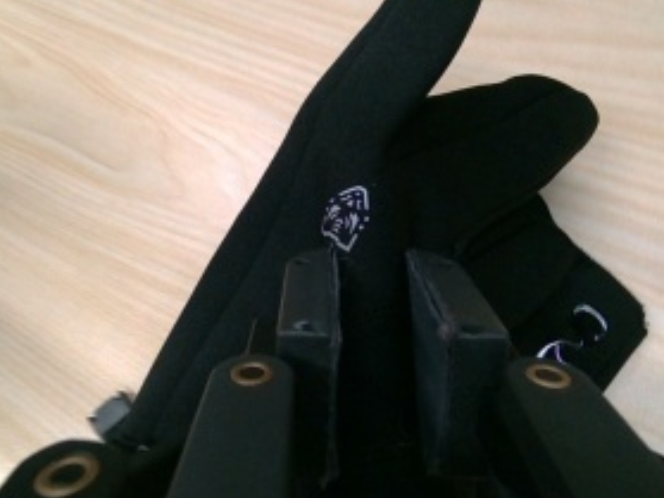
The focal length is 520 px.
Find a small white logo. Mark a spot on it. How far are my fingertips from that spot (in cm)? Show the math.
Where the fingertips would meet: at (359, 282), depth: about 11.2 cm
Small white logo: at (346, 222), depth: about 9.8 cm
Ahead = object depth - fingertip depth = 9.8 - 11.2 = -1.4 cm
Right of the fingertips: about -0.4 cm
Down from the fingertips: about -1.2 cm
Distance = sqrt(ahead^2 + right^2 + down^2) = sqrt((-1.4)^2 + (-0.4)^2 + (-1.2)^2) = 1.9 cm
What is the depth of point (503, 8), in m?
0.22
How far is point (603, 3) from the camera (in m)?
0.21
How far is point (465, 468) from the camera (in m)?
0.08
